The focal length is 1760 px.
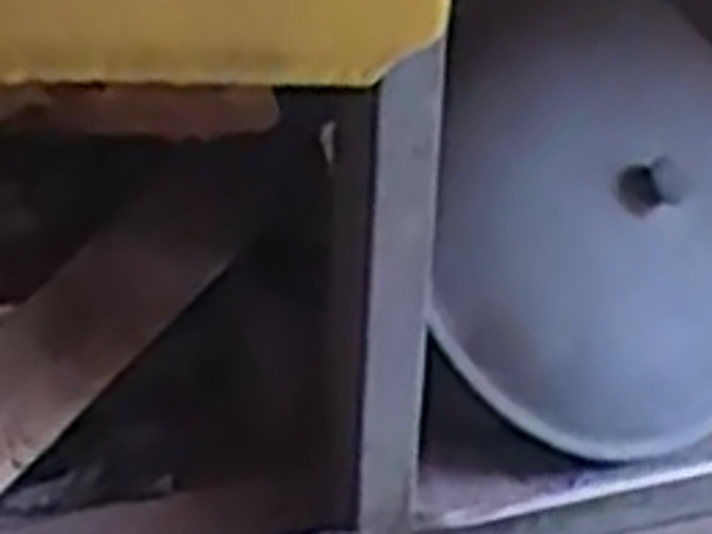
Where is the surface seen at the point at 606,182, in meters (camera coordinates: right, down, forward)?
(0.138, -0.047, 0.965)

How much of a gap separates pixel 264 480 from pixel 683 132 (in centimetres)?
30.9

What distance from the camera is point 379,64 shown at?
74.1cm

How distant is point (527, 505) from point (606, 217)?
16.6cm

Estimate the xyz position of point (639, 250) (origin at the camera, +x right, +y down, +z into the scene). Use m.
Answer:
(0.159, -0.009, 0.985)

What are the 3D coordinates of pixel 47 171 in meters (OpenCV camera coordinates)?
(-0.157, -0.049, 0.917)

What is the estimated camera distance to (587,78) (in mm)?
973

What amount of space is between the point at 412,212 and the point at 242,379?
172 mm

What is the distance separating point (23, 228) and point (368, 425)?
0.210 m

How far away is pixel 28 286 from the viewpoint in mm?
983

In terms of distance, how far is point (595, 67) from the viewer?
3.237ft

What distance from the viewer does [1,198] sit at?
36.30 inches

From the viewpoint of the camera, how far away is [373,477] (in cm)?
93.7

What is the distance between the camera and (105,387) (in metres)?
0.947

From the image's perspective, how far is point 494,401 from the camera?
95.1 centimetres

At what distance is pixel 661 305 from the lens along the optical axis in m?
0.997

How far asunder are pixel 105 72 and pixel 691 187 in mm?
419

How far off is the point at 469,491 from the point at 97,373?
0.210 m
